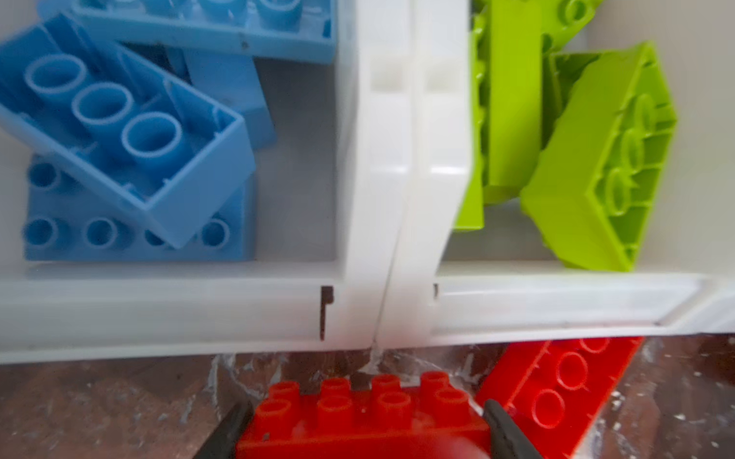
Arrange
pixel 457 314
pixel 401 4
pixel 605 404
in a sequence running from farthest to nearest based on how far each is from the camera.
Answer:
pixel 605 404 → pixel 457 314 → pixel 401 4

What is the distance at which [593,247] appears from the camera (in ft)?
0.309

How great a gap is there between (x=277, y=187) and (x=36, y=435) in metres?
0.116

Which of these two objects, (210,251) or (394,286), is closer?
(394,286)

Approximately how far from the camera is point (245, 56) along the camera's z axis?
3.88 inches

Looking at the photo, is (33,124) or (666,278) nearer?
(33,124)

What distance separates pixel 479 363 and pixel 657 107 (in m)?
0.109

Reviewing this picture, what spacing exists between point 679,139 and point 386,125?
0.125 meters

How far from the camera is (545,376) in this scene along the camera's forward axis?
0.121m

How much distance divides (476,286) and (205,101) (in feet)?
0.283

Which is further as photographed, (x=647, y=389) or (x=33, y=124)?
(x=647, y=389)

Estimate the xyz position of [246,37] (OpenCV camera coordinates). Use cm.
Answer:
(-3.3, -4.8, 8.9)

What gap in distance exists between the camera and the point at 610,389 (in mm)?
121

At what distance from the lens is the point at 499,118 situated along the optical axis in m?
0.111

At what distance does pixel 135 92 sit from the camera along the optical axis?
95mm

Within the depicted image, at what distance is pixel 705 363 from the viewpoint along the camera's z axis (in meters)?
0.155

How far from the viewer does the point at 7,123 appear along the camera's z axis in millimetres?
79

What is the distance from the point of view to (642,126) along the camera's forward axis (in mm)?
104

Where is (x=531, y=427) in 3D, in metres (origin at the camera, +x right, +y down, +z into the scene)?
(0.060, 0.068, 0.119)

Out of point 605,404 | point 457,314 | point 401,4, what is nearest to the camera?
point 401,4

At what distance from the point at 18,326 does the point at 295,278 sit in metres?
0.068

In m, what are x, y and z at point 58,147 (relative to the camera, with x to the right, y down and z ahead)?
(-0.068, -0.017, 0.073)

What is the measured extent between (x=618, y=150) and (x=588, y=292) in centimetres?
4.1
